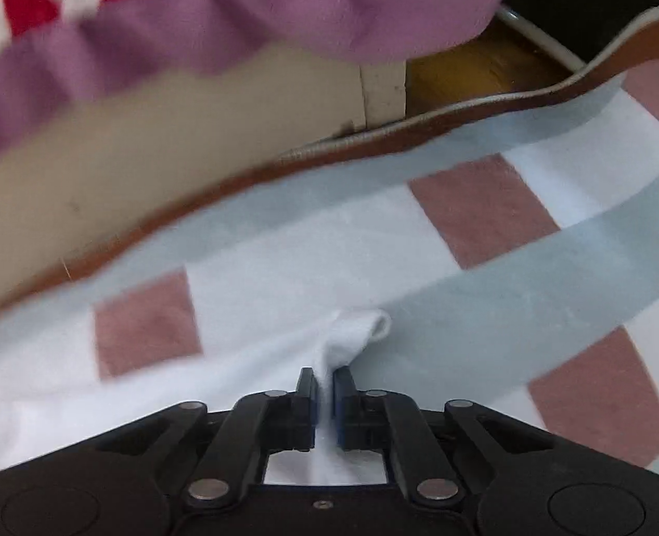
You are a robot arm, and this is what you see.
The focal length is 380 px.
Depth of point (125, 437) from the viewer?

around 7.2cm

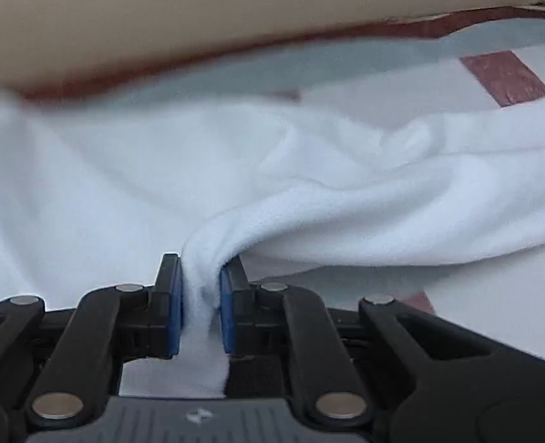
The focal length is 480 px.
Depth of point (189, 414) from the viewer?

around 6.2cm

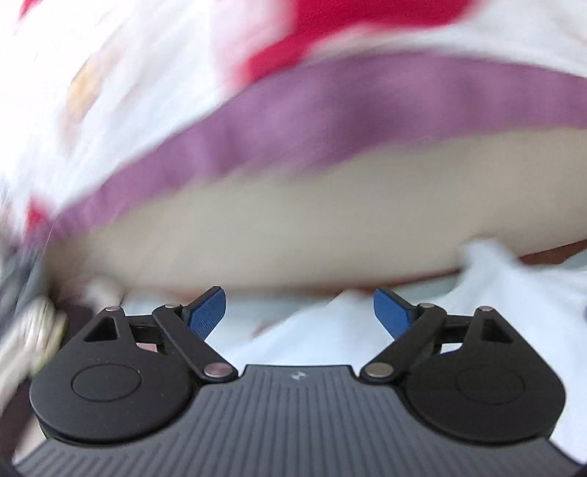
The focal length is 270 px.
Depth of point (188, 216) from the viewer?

around 27.3cm

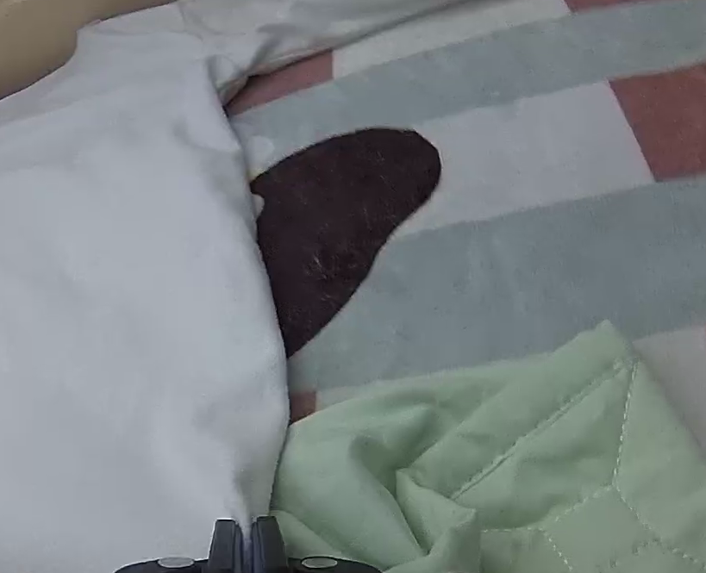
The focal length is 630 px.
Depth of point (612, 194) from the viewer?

around 26.5cm

